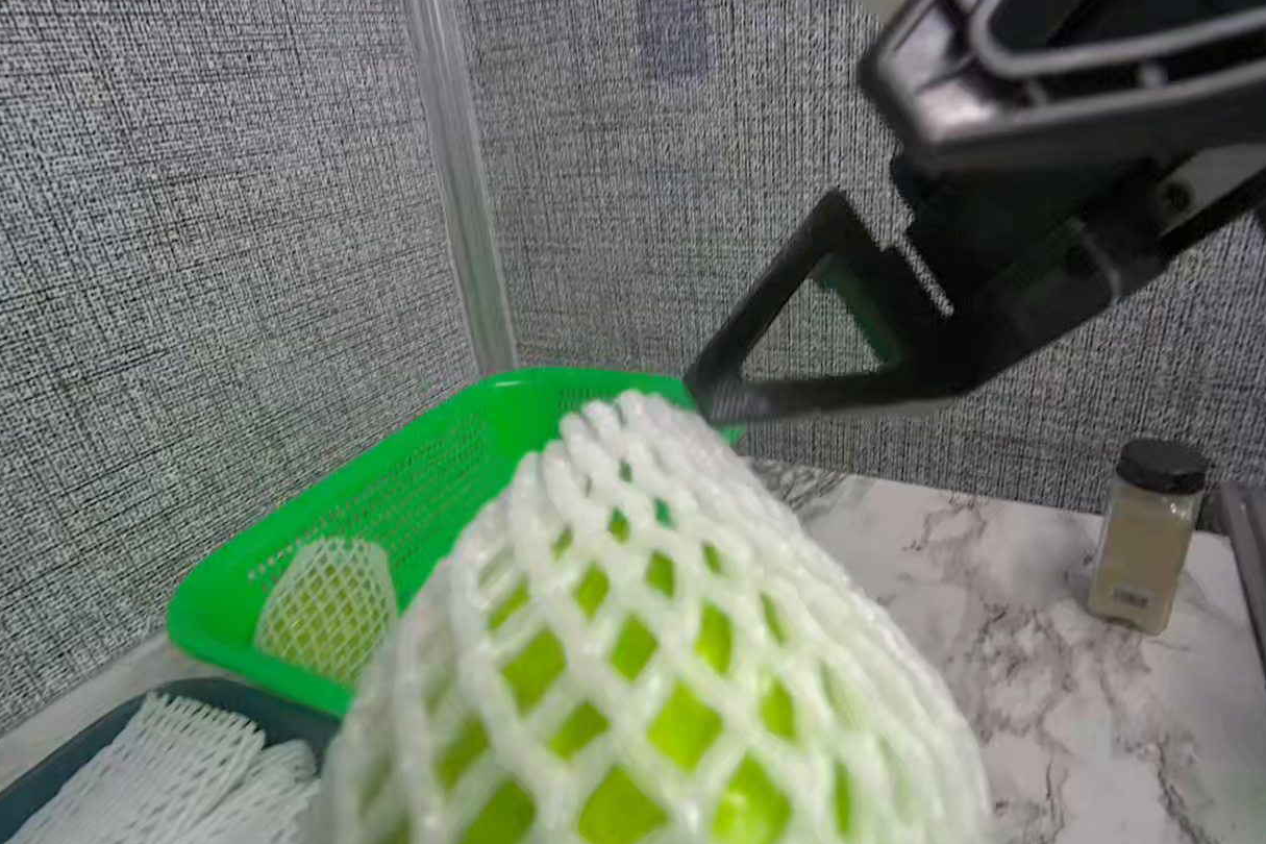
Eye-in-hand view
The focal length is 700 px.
Question: What's the span of the spice bottle at x=1158, y=476 along its longest direction?
Answer: 108 mm.

Question: Which would the camera see as farther away: the green basket or the spice bottle at x=1158, y=476?
Answer: The green basket.

Question: Need depth of the dark blue tray from the camera.
Answer: 352 mm.

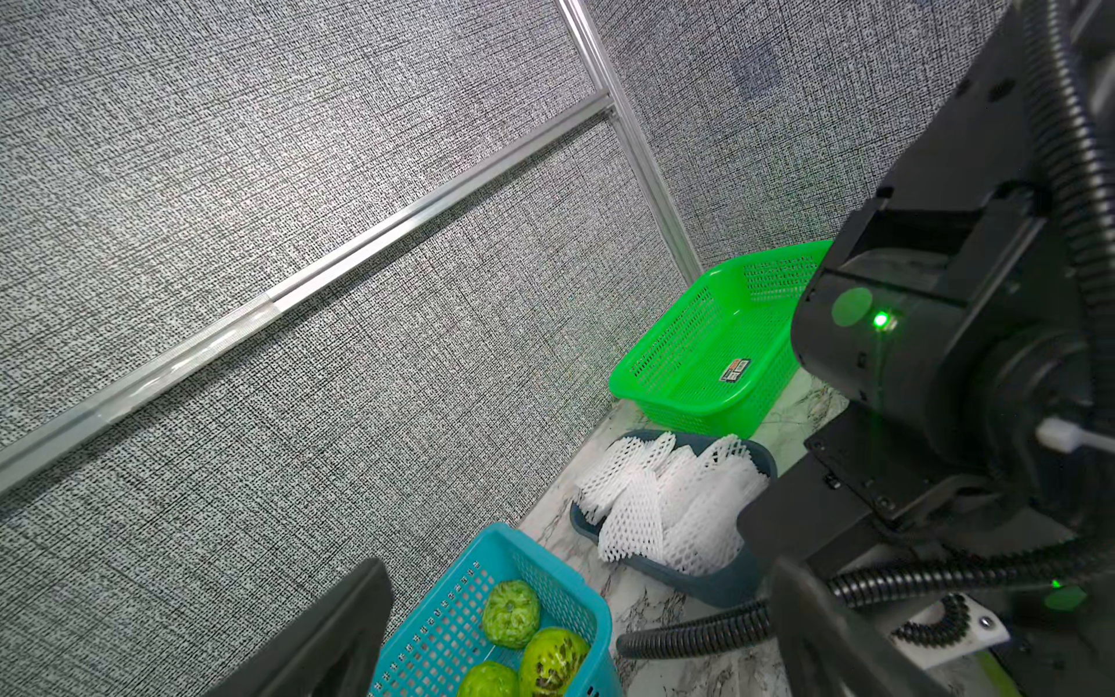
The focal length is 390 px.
Question: Which would the camera see as farther away: the dark tray or the blue basket at x=427, y=657?
Answer: The blue basket.

Question: Need depth of the green custard apple at x=513, y=611 from the camera.
Answer: 436 mm.

